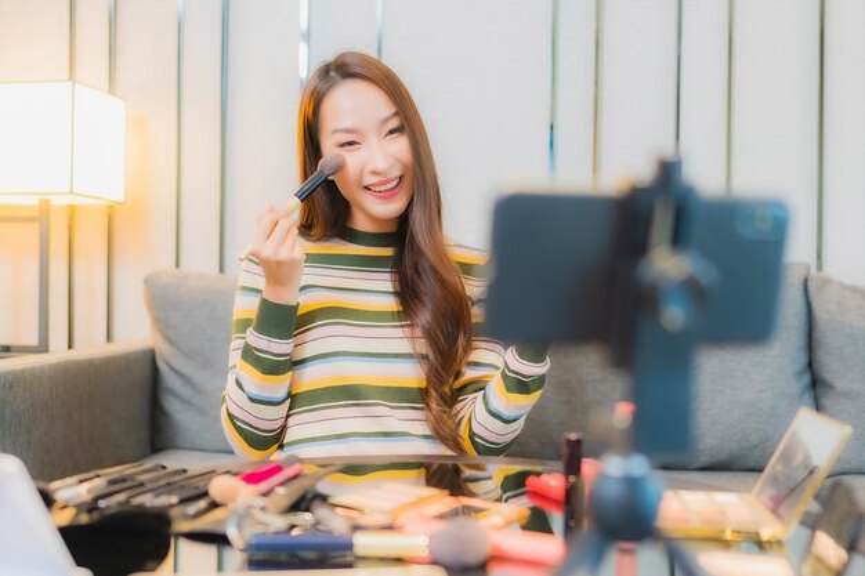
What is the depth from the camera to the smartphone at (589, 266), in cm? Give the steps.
Edge pixels: (492, 266), (779, 275)
True span parallel to the image plane ≈ 14.3 cm
Span in the image = √((779 - 492)² + (275 - 266)²) = 287 px
Focal length ≈ 750 px
Distance from the camera = focal length · true span / span in the image = 750 · 14.3 / 287 = 37.4 cm
